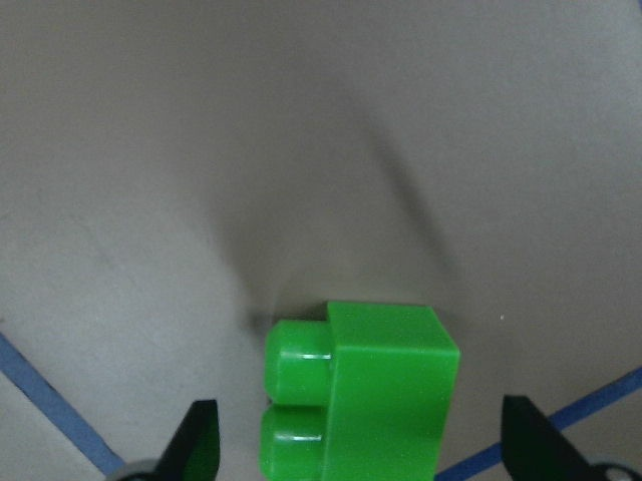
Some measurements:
(1) At what distance from the camera does the spot at pixel (410,36) appear?
A) 0.074 m B) 0.040 m C) 0.138 m
Solution: C
(2) So how far is the spot at pixel (302,190) from the spot at pixel (31,131)?
A) 0.045 m B) 0.082 m C) 0.150 m D) 0.024 m
Solution: B
(3) Tell me the distance from the viewpoint to the spot at pixel (302,190).
A) 0.093 m B) 0.241 m C) 0.058 m D) 0.150 m
Solution: D
(4) How far is the spot at pixel (254,46) from me, looking through this camera?
A) 0.068 m B) 0.266 m C) 0.526 m D) 0.135 m
Solution: D
